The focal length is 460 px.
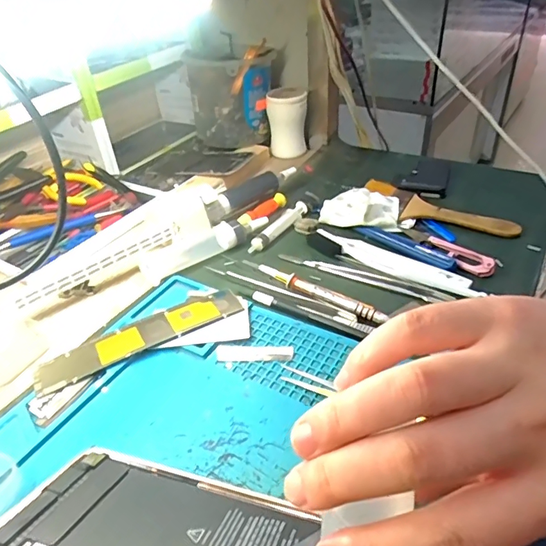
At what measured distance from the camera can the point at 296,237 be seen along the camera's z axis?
475 millimetres

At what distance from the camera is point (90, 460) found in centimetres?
28.1

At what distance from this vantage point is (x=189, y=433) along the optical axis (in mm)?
302

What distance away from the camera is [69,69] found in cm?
51.2

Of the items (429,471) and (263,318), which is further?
(263,318)

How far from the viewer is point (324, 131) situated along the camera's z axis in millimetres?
642

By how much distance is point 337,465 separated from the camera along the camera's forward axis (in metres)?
0.156

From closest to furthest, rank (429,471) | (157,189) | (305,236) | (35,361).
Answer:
(429,471) → (35,361) → (305,236) → (157,189)

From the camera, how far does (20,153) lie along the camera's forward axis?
56.3cm

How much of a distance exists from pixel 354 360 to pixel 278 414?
0.142 m

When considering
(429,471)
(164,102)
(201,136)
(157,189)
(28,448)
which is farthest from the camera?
(164,102)

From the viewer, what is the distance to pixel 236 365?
1.131ft

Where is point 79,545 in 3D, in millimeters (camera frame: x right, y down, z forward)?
(-94, 132, 225)

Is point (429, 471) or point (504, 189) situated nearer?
point (429, 471)

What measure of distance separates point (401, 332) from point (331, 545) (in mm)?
78

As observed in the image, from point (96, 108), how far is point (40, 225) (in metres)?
0.155

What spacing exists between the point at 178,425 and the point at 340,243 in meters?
0.235

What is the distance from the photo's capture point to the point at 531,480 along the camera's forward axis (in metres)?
0.146

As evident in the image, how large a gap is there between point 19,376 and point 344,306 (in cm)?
25.8

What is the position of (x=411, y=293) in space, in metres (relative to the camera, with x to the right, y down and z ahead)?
(0.118, 0.018, 0.394)

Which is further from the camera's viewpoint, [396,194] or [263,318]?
[396,194]

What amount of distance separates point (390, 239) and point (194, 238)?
7.67 inches

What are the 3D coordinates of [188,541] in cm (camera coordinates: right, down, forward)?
(-4.2, 13.3, 23.0)
